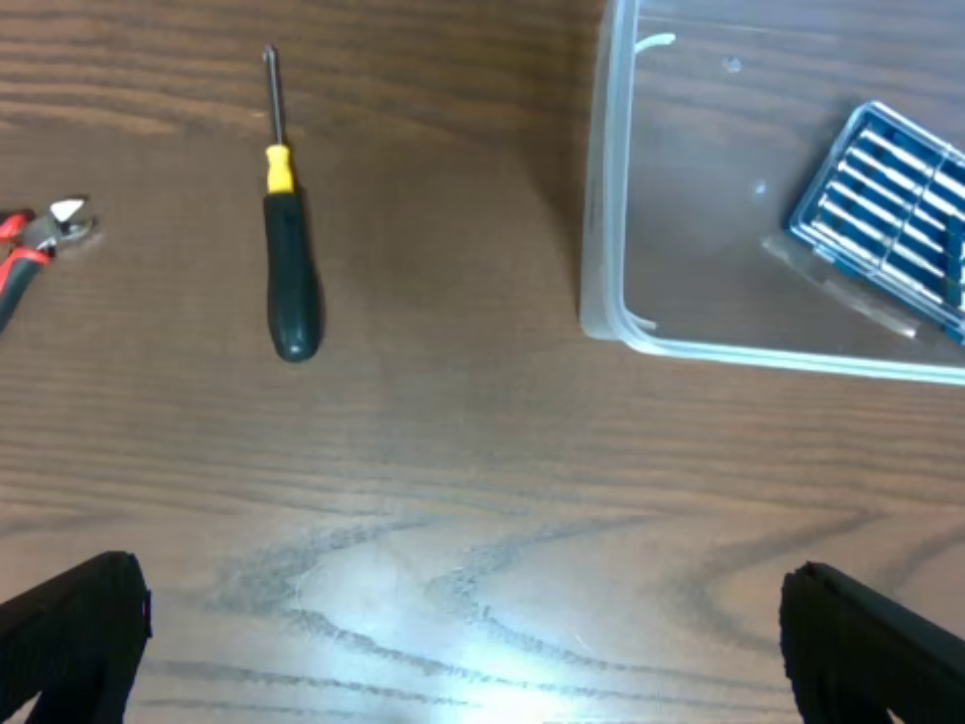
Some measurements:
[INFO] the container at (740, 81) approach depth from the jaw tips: 28.2 cm
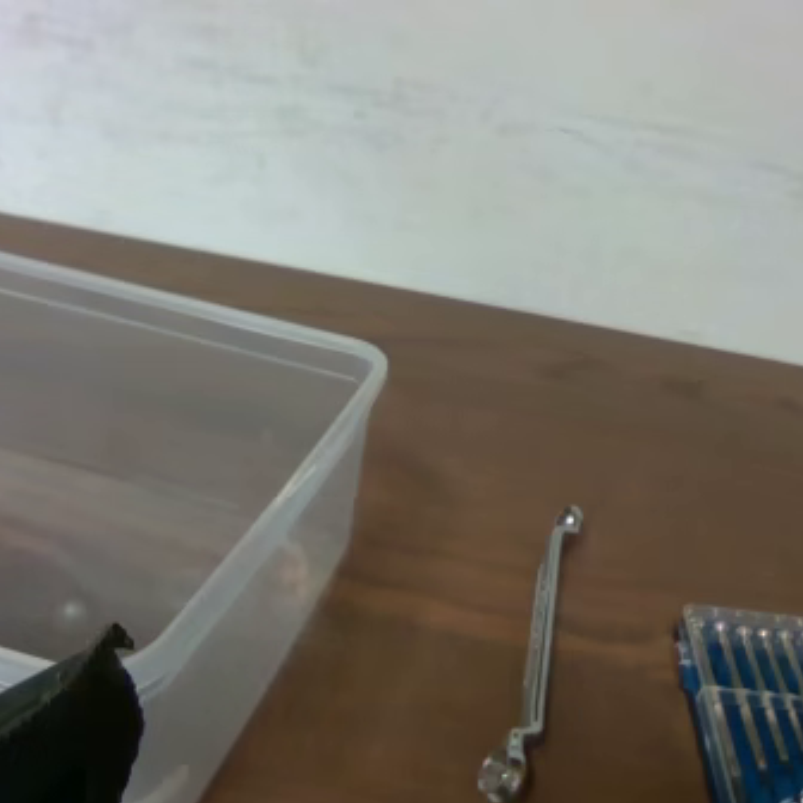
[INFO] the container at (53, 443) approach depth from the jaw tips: 27.0 cm
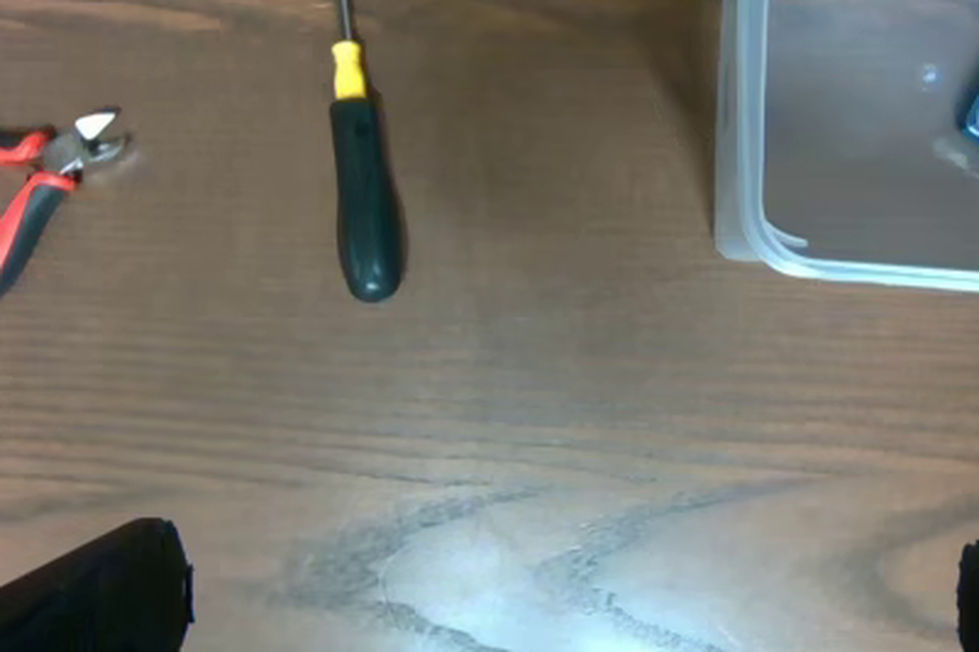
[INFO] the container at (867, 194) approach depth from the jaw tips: 23.5 cm
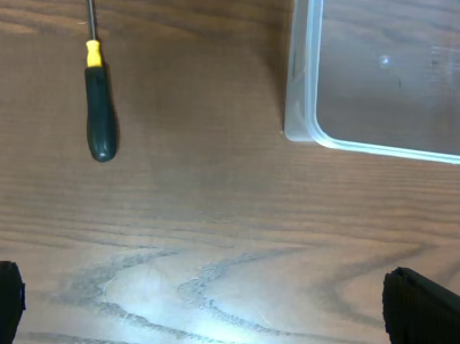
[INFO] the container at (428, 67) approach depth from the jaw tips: 26.1 cm
